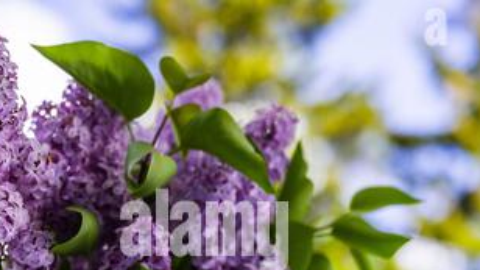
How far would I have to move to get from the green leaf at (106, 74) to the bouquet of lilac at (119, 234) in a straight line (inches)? 4.2 in
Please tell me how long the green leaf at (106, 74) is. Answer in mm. 86 mm
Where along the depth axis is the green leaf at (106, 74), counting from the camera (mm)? 1019 mm
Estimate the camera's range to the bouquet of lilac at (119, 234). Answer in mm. 1005 mm
